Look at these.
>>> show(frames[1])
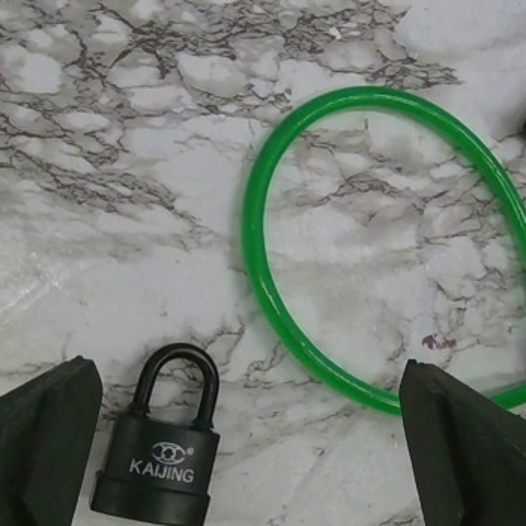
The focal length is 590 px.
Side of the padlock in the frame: left.
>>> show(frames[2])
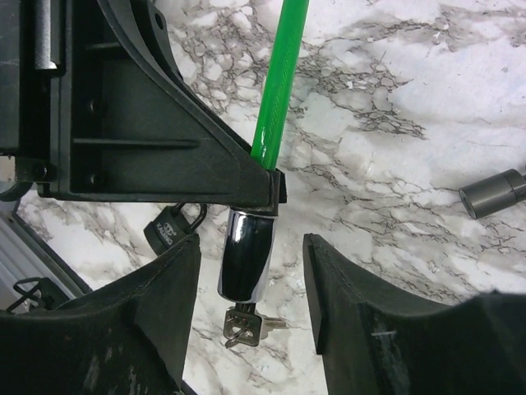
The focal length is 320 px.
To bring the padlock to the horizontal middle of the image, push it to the right.
